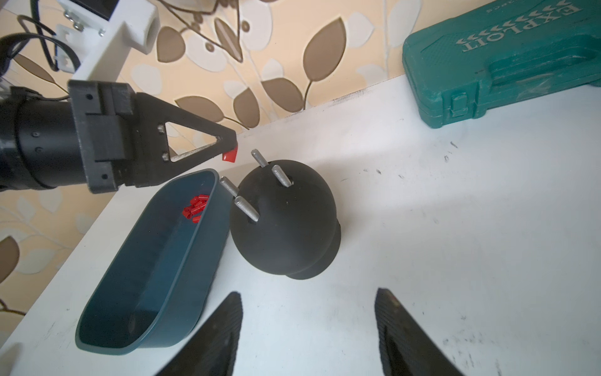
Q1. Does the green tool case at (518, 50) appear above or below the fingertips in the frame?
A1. The green tool case at (518, 50) appears above the fingertips in the frame.

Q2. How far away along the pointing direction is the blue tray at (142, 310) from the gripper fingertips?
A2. 15.0 cm more.

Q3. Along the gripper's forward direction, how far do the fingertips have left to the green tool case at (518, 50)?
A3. I'd say 23.1 cm.

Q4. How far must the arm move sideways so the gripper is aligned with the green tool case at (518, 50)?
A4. Approximately 25.2 cm right.

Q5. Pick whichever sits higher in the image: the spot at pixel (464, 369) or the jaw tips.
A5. In the image, the jaw tips appear higher than the spot at pixel (464, 369).

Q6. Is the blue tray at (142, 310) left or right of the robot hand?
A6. I'd say left.

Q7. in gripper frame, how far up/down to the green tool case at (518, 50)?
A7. Move the gripper 11.0 cm up.

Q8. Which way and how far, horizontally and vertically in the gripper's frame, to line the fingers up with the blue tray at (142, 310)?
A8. Move the gripper 26.1 cm left and 22.7 cm down.

